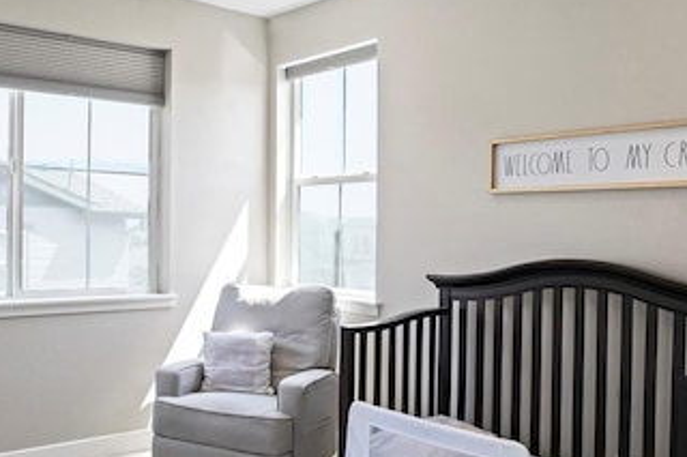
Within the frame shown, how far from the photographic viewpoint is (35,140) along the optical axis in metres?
3.73

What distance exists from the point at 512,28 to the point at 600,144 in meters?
0.66

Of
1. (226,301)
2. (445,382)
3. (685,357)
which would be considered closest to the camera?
(685,357)

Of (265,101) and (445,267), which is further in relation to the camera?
(265,101)

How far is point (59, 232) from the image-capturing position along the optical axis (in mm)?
3820

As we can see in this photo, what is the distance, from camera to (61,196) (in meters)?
3.83

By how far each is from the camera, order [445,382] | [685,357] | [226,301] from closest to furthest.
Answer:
1. [685,357]
2. [445,382]
3. [226,301]

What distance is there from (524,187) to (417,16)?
1040 millimetres

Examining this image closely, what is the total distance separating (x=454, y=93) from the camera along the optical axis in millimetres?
3622

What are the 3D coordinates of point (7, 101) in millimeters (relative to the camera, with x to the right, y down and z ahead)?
(-1697, -641, 3628)

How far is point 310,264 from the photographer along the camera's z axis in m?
4.49

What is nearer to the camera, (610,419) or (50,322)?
(610,419)

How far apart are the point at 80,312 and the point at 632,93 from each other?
8.87ft

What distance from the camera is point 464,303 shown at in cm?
340

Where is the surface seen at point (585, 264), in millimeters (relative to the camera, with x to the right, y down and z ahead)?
(882, 135, 3001)

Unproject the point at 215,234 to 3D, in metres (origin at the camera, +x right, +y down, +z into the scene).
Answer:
(-0.75, 0.04, 4.36)

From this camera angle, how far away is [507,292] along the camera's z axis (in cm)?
321

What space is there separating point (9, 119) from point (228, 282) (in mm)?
1548

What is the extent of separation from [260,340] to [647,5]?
2184 mm

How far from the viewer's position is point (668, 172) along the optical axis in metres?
2.94

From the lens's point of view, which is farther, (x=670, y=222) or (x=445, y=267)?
(x=445, y=267)

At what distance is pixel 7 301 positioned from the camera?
3.53 meters

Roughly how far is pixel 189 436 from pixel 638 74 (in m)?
2.38
